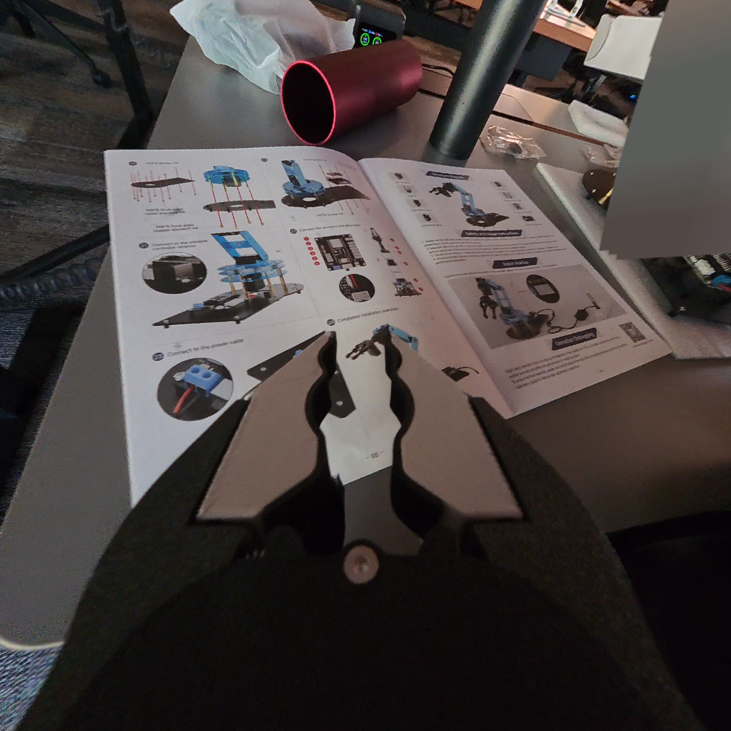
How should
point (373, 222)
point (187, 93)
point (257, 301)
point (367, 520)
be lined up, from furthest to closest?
point (187, 93)
point (373, 222)
point (257, 301)
point (367, 520)

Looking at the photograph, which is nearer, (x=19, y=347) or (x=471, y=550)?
(x=471, y=550)

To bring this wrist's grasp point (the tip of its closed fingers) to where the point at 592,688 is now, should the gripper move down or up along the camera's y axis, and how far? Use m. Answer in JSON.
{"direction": "down", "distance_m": 0.056}

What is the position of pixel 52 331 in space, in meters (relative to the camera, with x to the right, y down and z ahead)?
(-0.848, -0.091, 0.831)

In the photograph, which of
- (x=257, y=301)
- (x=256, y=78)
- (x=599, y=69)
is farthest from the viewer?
(x=599, y=69)

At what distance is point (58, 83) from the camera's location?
4.462 ft

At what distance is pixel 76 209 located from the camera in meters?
1.05

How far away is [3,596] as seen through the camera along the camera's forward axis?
0.352ft

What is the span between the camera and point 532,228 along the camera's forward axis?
336 millimetres

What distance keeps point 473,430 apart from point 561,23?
5.329 ft

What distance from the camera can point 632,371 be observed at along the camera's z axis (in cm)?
25.8

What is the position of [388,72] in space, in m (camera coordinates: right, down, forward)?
(0.025, -0.311, 0.326)

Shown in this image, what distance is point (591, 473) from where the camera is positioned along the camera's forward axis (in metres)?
0.20

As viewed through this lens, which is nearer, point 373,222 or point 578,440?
point 578,440

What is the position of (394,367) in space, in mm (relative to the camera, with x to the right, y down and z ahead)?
(12, 1, 125)

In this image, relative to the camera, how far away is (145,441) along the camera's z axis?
0.14 metres

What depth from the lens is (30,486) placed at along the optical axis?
0.406ft

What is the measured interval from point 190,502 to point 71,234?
4.572ft

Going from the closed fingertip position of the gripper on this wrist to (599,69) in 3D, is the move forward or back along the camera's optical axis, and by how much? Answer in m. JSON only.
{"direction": "forward", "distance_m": 0.570}

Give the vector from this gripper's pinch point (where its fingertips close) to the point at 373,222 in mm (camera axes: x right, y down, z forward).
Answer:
(7, -106, 106)

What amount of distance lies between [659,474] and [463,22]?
4.791 ft

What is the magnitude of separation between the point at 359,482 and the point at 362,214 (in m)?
0.21

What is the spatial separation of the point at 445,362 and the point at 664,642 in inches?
7.35

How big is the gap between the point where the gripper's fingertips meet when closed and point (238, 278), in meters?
0.10

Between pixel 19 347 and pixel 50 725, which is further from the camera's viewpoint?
pixel 19 347

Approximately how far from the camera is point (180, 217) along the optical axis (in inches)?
8.36

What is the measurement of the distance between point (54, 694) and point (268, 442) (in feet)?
0.16
